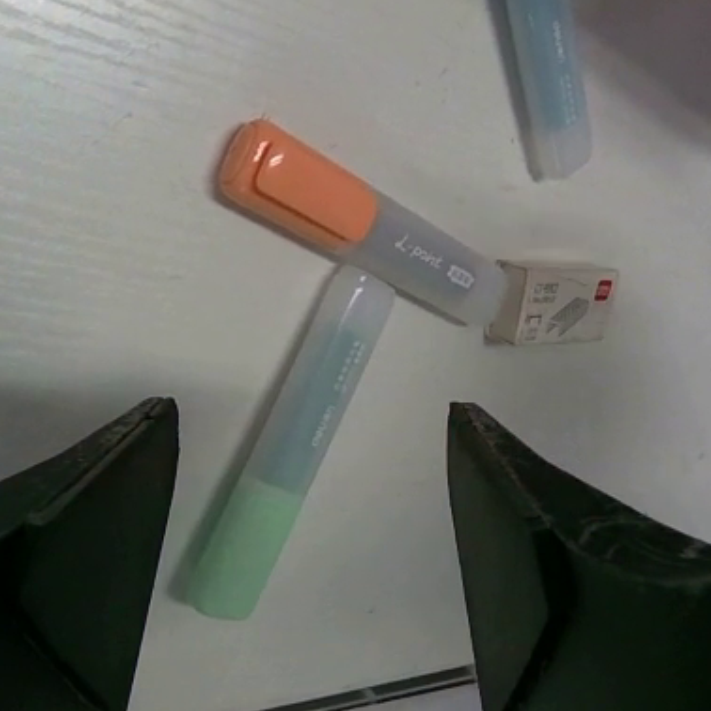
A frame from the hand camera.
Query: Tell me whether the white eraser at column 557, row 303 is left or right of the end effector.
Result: I'm going with right.
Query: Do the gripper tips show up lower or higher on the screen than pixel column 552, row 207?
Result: The gripper tips are lower in the frame.
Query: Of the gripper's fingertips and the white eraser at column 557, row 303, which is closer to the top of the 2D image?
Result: The white eraser at column 557, row 303 is nearer the top of the 2D image than the gripper's fingertips.
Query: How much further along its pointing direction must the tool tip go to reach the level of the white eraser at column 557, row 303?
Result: I'd say 4.2 in.
